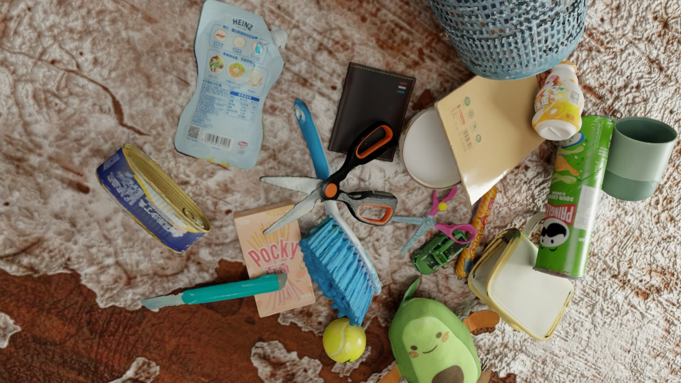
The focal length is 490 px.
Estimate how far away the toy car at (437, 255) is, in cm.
73.9
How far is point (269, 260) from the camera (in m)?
0.68
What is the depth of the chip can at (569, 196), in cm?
71.3
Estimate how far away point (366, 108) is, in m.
0.66
